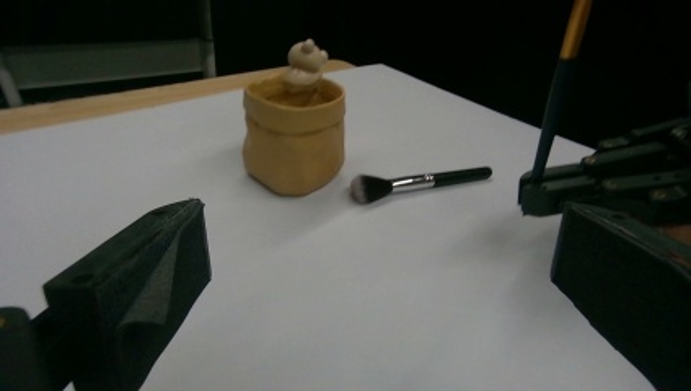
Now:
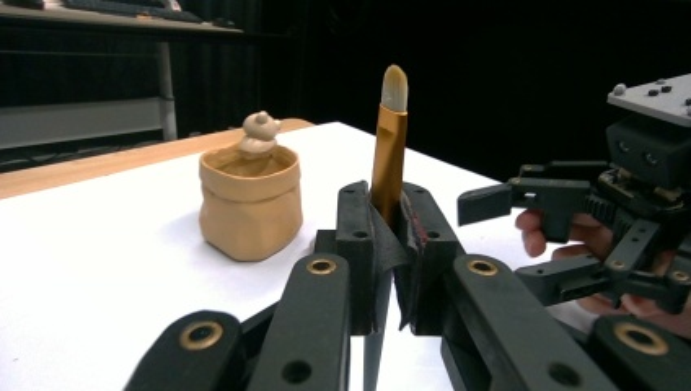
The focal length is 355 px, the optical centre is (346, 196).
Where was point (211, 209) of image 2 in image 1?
[254, 140]
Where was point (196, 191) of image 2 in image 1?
[238, 123]
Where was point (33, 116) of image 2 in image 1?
[83, 54]
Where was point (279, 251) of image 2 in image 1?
[320, 188]
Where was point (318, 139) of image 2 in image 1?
[360, 81]
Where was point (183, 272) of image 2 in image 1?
[227, 202]
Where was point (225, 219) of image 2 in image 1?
[268, 151]
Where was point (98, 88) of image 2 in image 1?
[141, 27]
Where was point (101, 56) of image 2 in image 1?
out of view
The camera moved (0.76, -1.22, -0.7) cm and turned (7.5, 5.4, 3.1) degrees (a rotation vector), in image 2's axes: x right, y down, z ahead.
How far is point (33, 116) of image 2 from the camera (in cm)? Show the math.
Same point in image 1: (83, 54)
Lens distortion: small
Without the rotation = (83, 54) rotated by (-7.5, -5.4, -3.1) degrees = (33, 112)
Parallax in y = 112 - 116 = -4 px, too small to triangulate
Estimated depth: about 132.7 cm
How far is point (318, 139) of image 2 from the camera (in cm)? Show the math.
Same point in image 1: (360, 81)
Lens distortion: small
Without the rotation = (360, 81) rotated by (-7.5, -5.4, -3.1) degrees = (322, 131)
Parallax in y = 131 - 139 = -8 px, too small to triangulate
Estimated depth: about 56.1 cm
